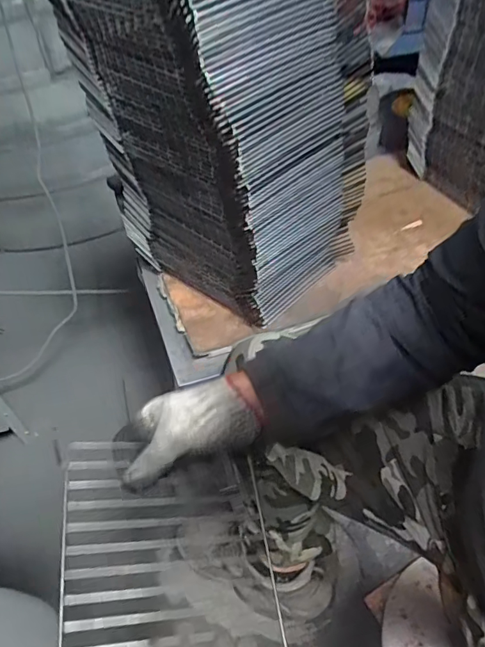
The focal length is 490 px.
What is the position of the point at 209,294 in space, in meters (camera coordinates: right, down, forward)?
(-0.053, -0.040, 0.786)

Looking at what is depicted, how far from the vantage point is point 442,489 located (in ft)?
1.698

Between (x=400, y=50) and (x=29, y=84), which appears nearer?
(x=29, y=84)

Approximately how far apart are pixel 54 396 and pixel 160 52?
3.173 feet

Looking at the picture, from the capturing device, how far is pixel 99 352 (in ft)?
4.359

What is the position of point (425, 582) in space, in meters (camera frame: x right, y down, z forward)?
(0.347, 0.493, 0.879)

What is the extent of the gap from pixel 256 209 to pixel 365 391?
0.261 metres

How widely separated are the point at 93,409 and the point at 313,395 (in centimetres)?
95.8

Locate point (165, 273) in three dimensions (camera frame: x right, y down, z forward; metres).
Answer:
(-0.131, -0.079, 0.848)

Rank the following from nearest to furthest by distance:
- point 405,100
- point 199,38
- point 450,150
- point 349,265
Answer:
point 199,38 < point 349,265 < point 450,150 < point 405,100

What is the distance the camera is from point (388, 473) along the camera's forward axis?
54.0 centimetres

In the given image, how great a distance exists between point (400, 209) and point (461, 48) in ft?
0.835

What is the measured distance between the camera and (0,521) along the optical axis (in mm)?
1151

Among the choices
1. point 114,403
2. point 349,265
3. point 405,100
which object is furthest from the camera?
point 114,403

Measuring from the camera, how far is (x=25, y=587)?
115.6 cm

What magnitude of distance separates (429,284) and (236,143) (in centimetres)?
25.2

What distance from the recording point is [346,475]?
562 millimetres

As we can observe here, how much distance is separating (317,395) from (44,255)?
1477 mm

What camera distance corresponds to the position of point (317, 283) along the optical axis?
2.673ft

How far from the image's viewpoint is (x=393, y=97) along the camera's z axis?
115.6cm

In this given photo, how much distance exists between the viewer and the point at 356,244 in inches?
34.43

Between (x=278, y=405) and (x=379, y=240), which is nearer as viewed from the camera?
(x=278, y=405)

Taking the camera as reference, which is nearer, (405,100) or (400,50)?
(405,100)
